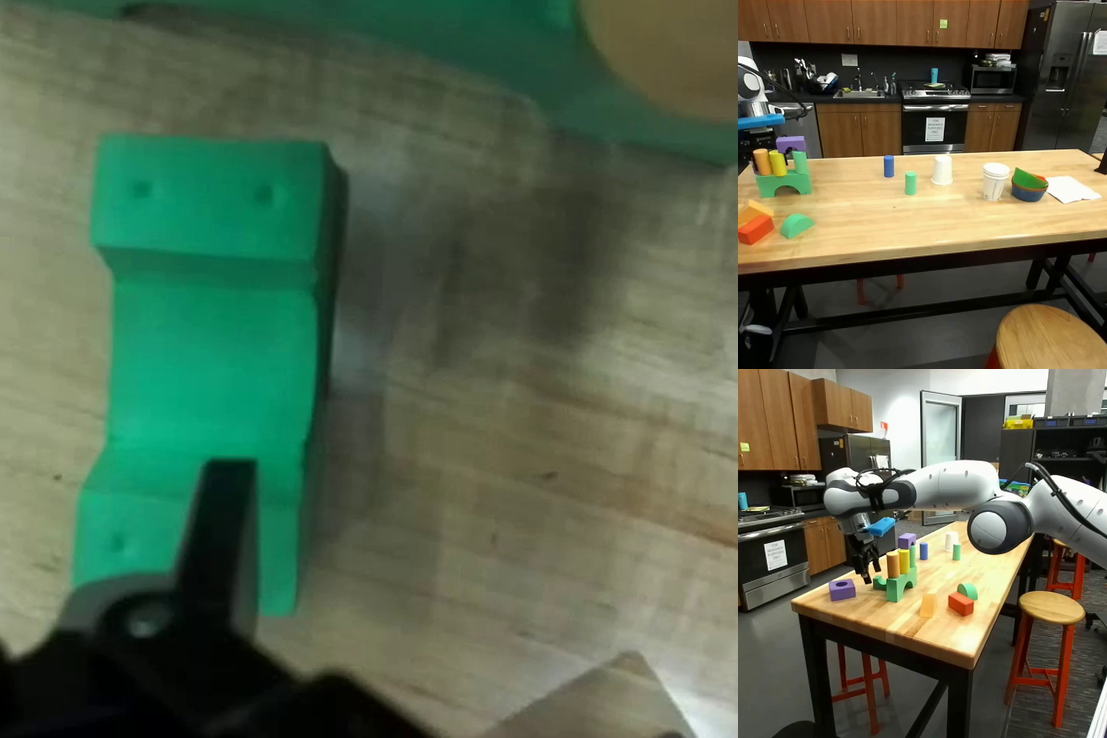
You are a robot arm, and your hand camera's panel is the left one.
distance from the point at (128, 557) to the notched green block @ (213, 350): 1.5 inches
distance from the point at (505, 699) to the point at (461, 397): 2.4 inches
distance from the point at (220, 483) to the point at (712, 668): 4.9 inches
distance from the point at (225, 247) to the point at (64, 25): 2.6 inches
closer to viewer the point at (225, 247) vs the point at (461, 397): the point at (225, 247)
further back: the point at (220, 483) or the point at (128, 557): the point at (128, 557)
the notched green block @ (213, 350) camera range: 7.8 inches
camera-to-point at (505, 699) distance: 8.9 inches
